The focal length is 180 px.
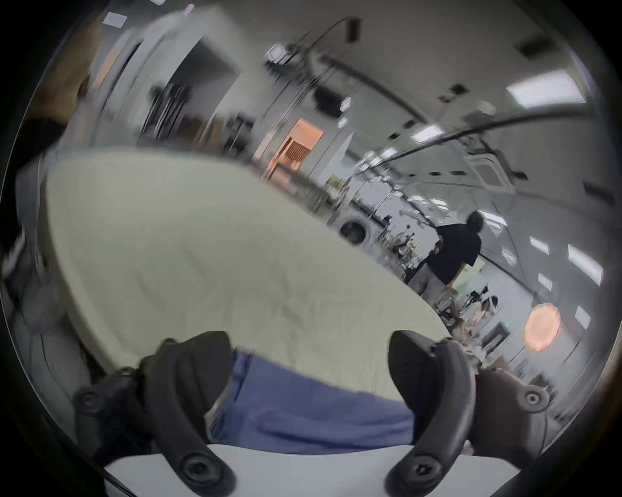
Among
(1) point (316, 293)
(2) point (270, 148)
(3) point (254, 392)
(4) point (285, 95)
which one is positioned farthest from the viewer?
(2) point (270, 148)

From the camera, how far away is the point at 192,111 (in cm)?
356.4

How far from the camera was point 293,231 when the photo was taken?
70.7 centimetres

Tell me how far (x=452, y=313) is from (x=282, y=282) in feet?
8.707

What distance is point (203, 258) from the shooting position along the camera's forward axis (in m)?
0.299

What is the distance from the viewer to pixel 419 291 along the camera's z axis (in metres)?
1.809

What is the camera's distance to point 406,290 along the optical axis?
1140mm

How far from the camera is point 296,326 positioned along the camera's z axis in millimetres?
317

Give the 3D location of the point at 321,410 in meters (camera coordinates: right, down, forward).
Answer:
(0.014, 0.226, 0.191)

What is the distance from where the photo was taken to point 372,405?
0.779 ft

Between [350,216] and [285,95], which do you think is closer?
[350,216]

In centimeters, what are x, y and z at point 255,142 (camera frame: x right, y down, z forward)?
(-202.0, -382.9, 566.3)

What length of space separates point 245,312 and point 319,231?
0.715 metres

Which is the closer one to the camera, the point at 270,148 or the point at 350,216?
the point at 350,216

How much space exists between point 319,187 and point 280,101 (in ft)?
18.572

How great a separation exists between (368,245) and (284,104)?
611.2 centimetres

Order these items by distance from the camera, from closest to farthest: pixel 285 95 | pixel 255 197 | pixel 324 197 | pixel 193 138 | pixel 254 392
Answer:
pixel 254 392 < pixel 255 197 < pixel 324 197 < pixel 193 138 < pixel 285 95

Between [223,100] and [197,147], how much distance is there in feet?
5.757

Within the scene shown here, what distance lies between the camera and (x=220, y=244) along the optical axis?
36.4 centimetres

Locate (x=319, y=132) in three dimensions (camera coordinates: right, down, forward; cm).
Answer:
(31.9, -445.7, 613.0)

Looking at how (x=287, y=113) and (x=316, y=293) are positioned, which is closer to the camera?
(x=316, y=293)

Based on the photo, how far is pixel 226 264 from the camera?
330 mm

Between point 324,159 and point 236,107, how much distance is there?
12.169ft
